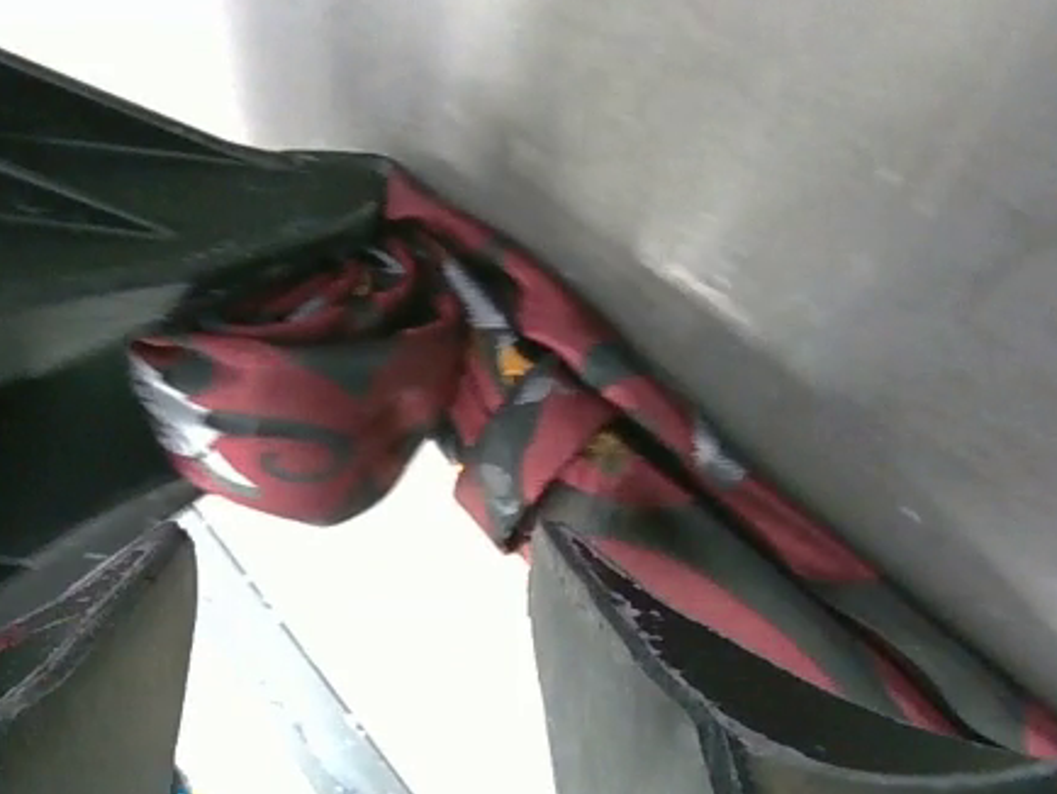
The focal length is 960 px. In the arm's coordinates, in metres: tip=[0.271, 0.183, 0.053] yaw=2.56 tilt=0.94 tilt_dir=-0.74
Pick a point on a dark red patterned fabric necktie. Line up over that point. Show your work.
Dark red patterned fabric necktie: at (298, 403)
Going straight down, the gripper lands at: (503, 462)
Error right in the picture: about -0.020 m
Error up in the picture: about 0.013 m
Picture right, in the arm's axes = (cos(yaw), sin(yaw)) = (cos(2.56), sin(2.56)) = (-0.836, 0.549)
Picture up, in the arm's axes = (-sin(yaw), cos(yaw)) = (-0.549, -0.836)
Move = error right * picture right + error up * picture up = -0.020 * (-0.836, 0.549) + 0.013 * (-0.549, -0.836) = (0.010, -0.022) m
New position = tip + move = (0.271, 0.183) + (0.010, -0.022) = (0.281, 0.161) m
Length of the move = sqrt(0.010^2 + (-0.022)^2) = 0.024 m
Lined up already (within 0.02 m)? 0.024 >= 0.02, so no
